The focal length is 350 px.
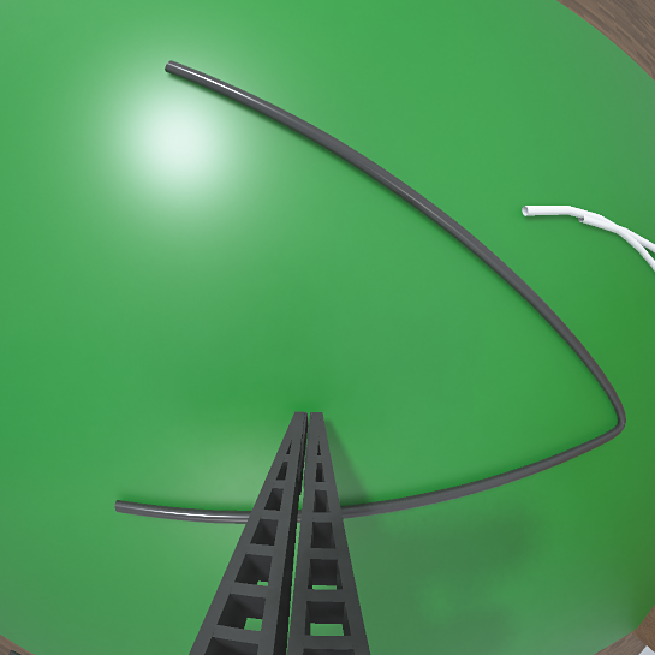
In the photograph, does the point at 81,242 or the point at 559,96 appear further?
the point at 559,96

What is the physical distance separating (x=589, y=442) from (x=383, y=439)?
0.132 m

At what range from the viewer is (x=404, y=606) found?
155mm

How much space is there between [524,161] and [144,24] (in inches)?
8.37

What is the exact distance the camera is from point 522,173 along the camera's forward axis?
144 millimetres

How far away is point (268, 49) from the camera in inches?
4.92

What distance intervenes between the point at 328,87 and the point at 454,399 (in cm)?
15.2

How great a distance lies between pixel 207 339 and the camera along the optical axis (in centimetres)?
13.3

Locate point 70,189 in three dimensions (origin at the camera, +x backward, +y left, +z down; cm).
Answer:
(-11.9, 11.8, -6.3)

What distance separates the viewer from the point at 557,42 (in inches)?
5.59

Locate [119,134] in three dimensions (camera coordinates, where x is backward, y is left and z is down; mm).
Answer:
(-120, 94, -87)

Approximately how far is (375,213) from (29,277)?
0.162 metres

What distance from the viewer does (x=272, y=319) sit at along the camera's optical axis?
135 mm

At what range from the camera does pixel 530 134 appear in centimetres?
14.3

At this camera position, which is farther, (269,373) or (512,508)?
(512,508)

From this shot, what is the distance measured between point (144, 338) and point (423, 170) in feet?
0.455

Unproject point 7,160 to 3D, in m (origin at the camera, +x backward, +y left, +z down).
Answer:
(-0.112, 0.168, -0.087)

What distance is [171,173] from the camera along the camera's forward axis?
0.125 meters

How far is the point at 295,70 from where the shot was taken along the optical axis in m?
0.127

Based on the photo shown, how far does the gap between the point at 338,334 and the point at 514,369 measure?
88 millimetres
